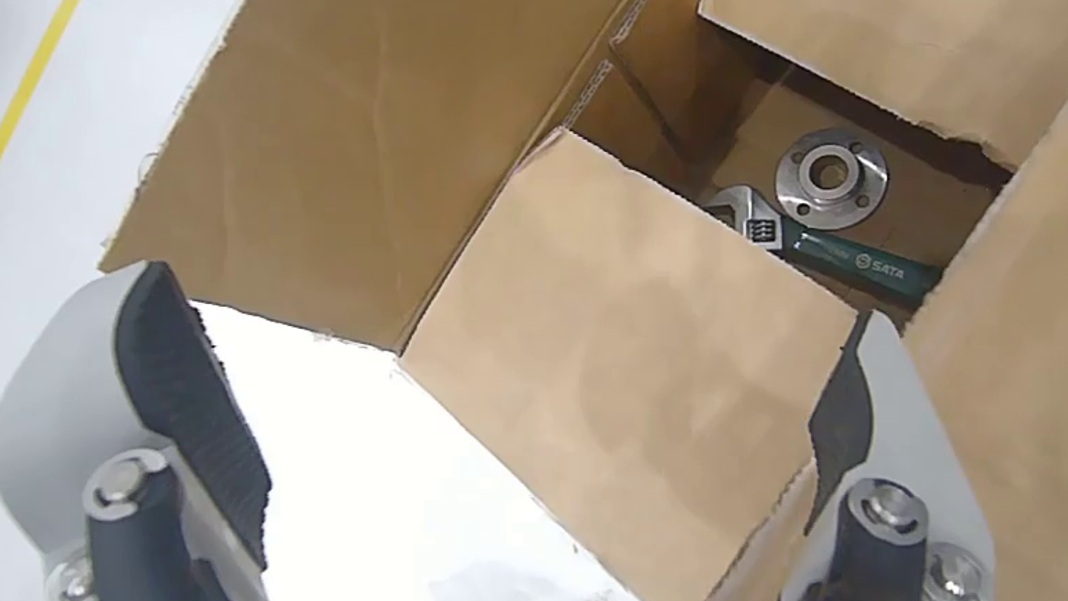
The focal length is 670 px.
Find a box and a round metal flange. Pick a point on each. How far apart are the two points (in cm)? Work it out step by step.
Box: at (451, 134), depth ≈ 25.5 cm
Round metal flange: at (831, 180), depth ≈ 34.8 cm
Difference across the image ≈ 19.1 cm
Depth difference = 34.8 − 25.5 = 9.3 cm
Distance = √(difference across the image² + depth difference²) = √(19.1² + 9.3²) = 21.2 cm
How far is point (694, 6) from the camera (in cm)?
28.6
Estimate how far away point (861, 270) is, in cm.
34.1
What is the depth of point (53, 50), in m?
1.825
